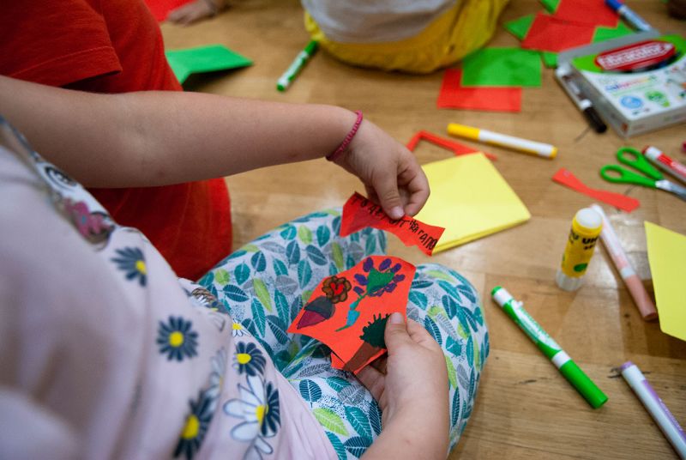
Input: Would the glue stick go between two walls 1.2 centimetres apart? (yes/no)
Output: no
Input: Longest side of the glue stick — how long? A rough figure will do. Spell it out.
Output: eight centimetres
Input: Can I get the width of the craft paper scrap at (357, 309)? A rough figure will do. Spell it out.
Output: eight centimetres
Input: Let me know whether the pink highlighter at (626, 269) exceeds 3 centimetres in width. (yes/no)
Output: no
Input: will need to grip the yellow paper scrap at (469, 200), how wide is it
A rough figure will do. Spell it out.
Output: eleven centimetres
